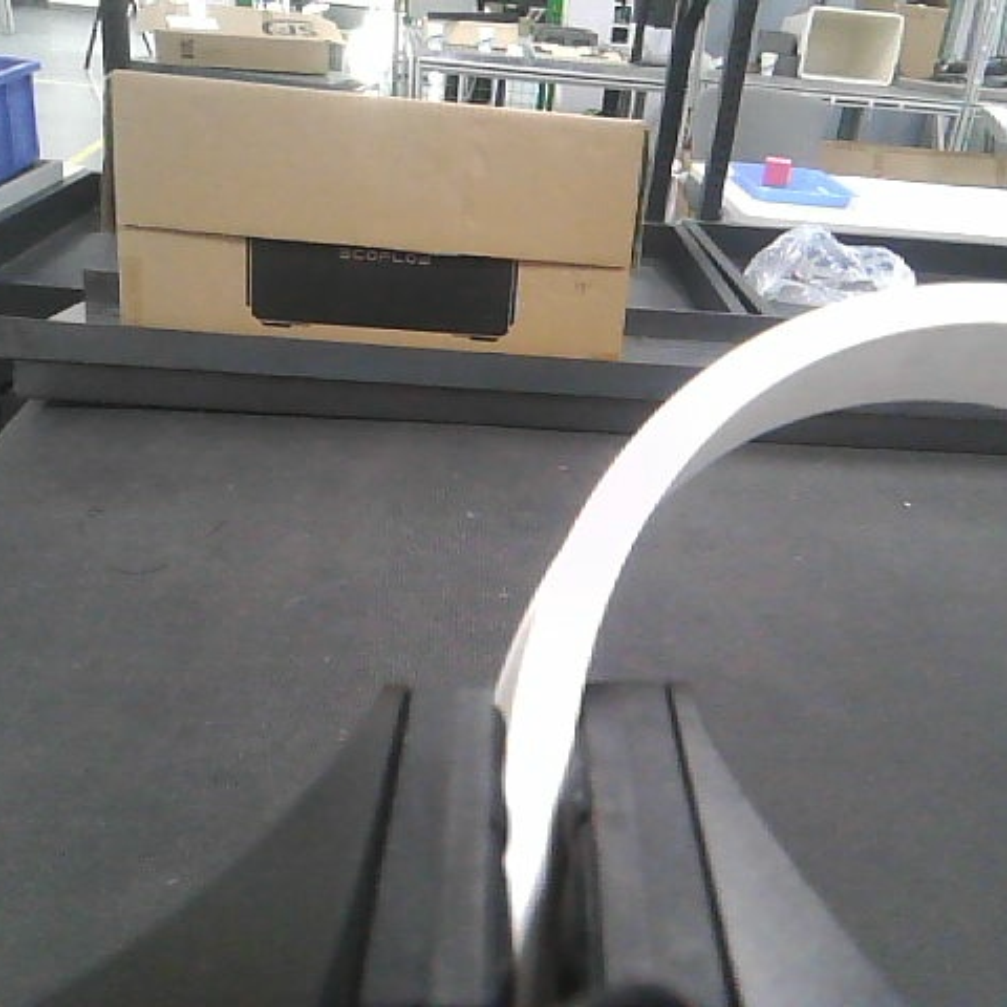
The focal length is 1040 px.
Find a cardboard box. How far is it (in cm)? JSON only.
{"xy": [353, 219], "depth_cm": 91.9}
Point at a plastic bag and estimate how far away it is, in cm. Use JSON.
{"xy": [804, 267], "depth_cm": 175.3}
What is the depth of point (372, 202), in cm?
91.5
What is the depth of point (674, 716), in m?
0.096
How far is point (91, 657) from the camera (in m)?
0.650
